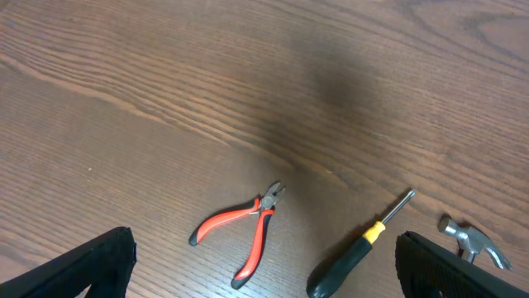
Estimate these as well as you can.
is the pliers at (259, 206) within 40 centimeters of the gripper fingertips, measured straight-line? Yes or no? Yes
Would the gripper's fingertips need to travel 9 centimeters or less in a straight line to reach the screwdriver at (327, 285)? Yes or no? No
